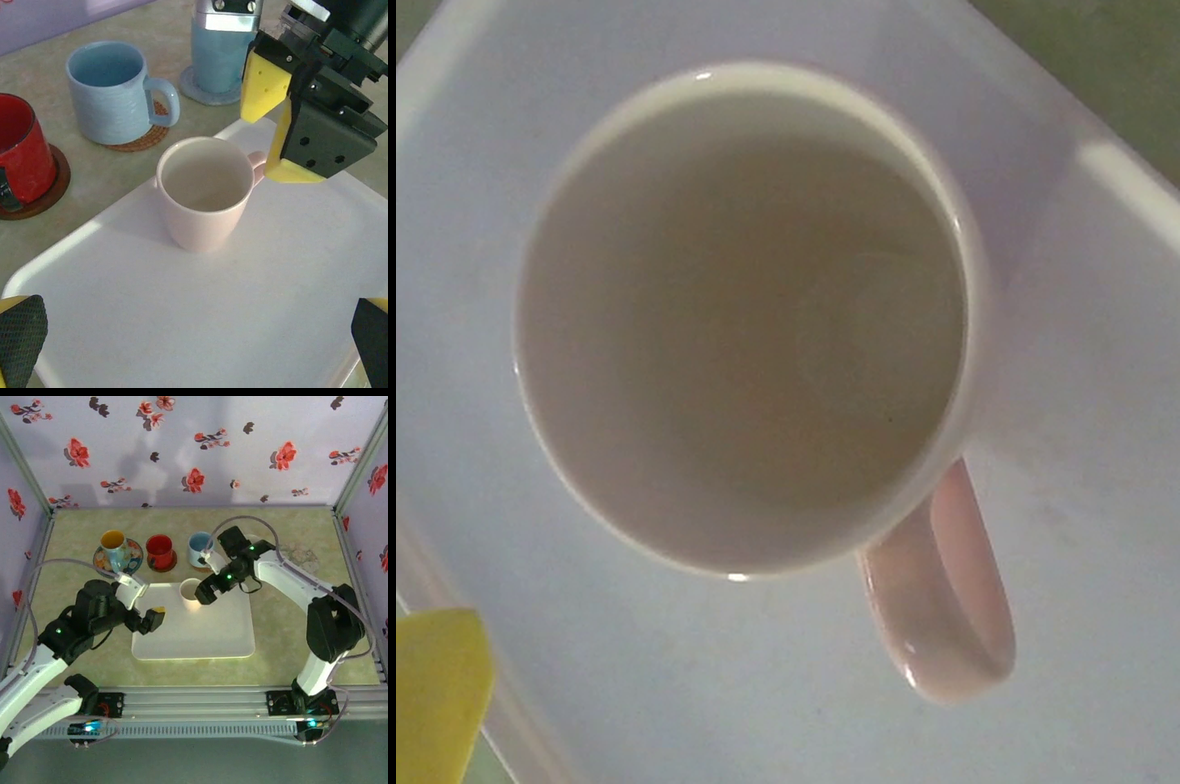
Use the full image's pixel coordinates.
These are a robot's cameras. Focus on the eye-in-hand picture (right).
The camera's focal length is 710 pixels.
How much should the hand move up or down, in its own frame, to line up with the pale pink cup at (750, 312)? In mm, please. Up by 7 mm
side-to-side offset of the pale pink cup at (750, 312) from fingertips
In mm, please. Left by 21 mm
how far in front of the tool tip is the pale pink cup at (750, 312), along the approach
In mm, please. Around 100 mm
